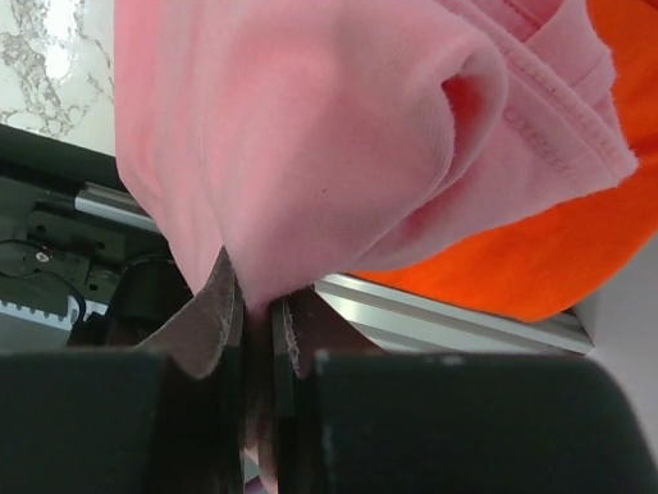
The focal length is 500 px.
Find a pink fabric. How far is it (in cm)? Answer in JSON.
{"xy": [366, 85], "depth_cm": 9.7}
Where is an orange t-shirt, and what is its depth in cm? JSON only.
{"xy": [526, 270], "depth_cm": 29.3}
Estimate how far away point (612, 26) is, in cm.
22.4
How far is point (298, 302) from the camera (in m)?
0.099
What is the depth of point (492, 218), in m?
0.136
